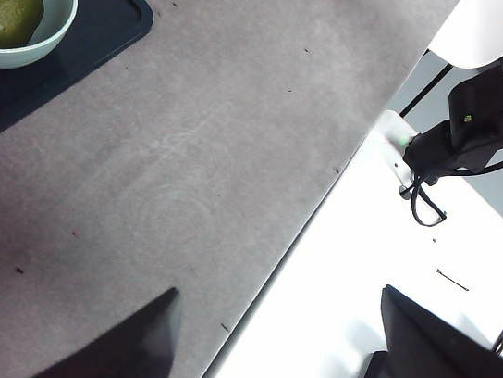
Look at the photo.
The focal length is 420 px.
Which way, and how far, should the hand shift sideways to be centered on the avocado?
196 mm to the left

how far the bowl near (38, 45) from gripper fingers
approximately 285 mm

Forward distance along the gripper's axis, fingertips to the avocado?
approximately 226 mm

